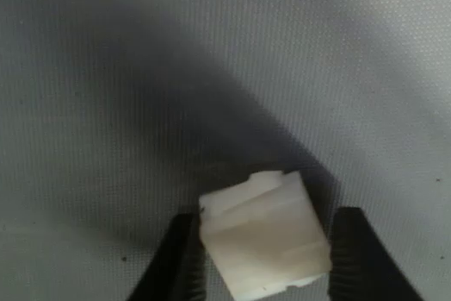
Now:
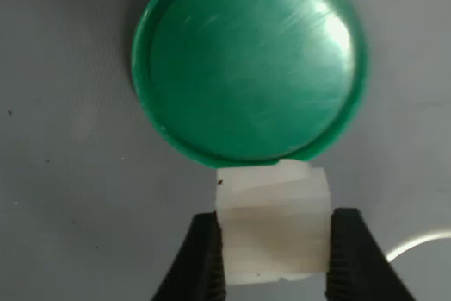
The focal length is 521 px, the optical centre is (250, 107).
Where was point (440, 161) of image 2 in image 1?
out of view
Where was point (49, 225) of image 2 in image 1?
out of view
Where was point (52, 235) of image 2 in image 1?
out of view
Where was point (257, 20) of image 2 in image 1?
out of view
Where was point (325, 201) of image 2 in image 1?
moved
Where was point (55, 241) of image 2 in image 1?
out of view
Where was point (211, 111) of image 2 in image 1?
out of view
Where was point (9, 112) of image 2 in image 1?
out of view
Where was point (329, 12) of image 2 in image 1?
out of view
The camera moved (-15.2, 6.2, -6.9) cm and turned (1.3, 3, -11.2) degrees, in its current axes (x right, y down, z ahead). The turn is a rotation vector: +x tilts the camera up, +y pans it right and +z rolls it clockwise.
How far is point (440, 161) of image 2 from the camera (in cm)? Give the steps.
Same point in image 1: out of view, so can't triangulate
Depth ≈ 22.2 cm
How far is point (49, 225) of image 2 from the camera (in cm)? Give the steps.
Same point in image 1: out of view, so can't triangulate
Depth ≈ 23.0 cm
